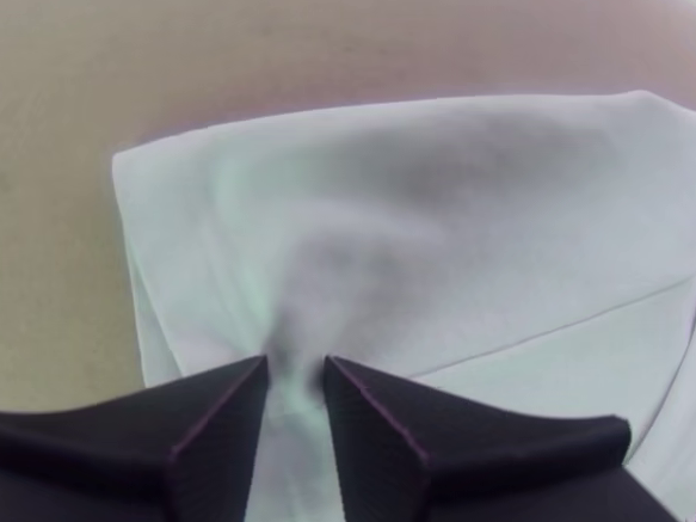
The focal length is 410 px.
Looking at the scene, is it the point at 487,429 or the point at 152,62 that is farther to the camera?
the point at 152,62

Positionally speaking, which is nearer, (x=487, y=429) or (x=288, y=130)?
(x=487, y=429)

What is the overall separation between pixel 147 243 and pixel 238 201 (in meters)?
0.030

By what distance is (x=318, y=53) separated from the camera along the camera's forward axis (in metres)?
0.126

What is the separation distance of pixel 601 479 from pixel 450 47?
14.2cm

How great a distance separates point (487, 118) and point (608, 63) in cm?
8.9

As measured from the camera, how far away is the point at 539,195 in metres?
0.137

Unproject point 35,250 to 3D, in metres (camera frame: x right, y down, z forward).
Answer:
(-0.101, -0.004, 0.105)

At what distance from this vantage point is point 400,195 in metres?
0.126

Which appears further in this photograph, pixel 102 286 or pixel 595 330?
pixel 595 330

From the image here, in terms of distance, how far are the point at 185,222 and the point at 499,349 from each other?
107 mm

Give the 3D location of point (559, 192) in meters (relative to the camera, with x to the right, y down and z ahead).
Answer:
(0.080, -0.025, 0.138)

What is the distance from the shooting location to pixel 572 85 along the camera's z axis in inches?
5.68

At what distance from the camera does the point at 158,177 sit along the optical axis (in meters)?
0.114

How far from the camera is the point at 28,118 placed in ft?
0.352

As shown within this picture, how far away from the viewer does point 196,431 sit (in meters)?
0.048

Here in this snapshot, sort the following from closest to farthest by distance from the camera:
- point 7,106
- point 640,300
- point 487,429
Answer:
point 487,429 → point 7,106 → point 640,300

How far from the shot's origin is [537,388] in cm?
13.1

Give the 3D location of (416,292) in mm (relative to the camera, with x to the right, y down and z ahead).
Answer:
(21, 9, 124)

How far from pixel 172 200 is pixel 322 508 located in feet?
0.355

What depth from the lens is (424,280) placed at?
125 mm

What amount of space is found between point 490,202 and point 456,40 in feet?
0.207

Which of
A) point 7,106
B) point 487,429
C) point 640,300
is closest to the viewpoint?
point 487,429
